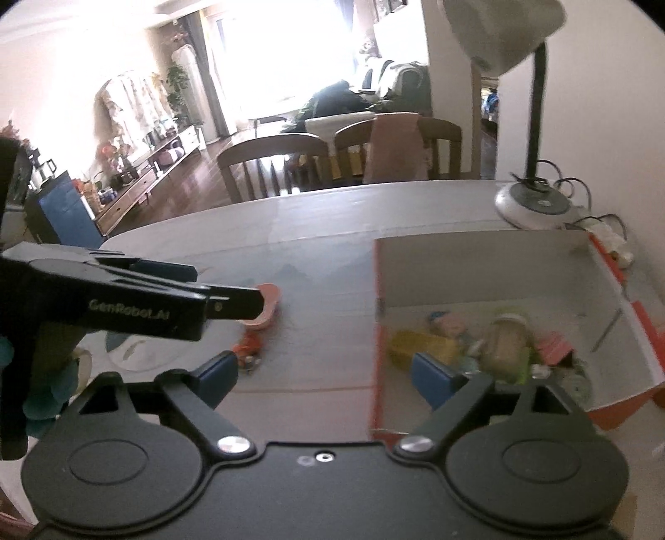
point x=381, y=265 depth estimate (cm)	34.4
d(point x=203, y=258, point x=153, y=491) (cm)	57.0
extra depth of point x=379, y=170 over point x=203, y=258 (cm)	47.5
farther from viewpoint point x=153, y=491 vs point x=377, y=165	point x=377, y=165
